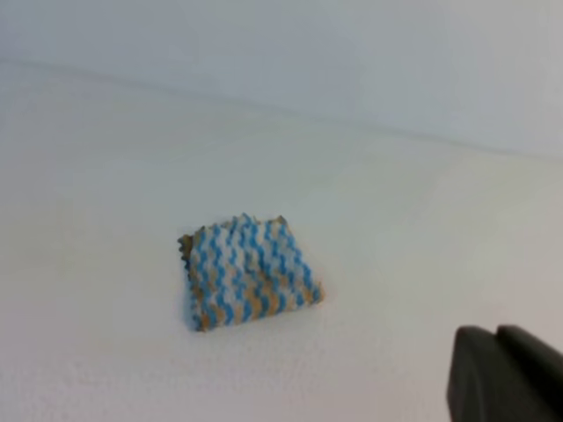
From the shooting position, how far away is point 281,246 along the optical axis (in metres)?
0.44

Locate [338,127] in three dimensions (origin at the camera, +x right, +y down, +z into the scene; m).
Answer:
(0.076, -0.113, 0.611)

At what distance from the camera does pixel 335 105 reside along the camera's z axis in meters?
0.61

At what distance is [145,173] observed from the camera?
521 millimetres

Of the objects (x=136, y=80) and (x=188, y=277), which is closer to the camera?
(x=188, y=277)

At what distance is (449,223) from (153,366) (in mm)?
301

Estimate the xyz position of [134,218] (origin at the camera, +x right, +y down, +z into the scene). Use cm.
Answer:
(-12.2, -0.7, 47.4)

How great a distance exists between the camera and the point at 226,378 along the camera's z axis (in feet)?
1.21

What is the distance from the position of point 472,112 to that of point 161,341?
41.1 cm

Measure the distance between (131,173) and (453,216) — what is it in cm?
31.3

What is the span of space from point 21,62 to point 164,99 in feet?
0.61

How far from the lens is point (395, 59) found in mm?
563

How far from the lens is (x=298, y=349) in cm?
39.2

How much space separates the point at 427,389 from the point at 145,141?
0.36m

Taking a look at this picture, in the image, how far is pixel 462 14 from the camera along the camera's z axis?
1.704 ft

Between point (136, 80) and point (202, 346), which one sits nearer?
point (202, 346)

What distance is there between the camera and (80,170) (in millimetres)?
514

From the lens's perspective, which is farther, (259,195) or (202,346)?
(259,195)

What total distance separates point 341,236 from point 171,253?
0.15 m

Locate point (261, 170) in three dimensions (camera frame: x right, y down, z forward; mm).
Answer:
(-10, -56, 542)

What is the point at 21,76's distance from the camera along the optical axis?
24.68 inches
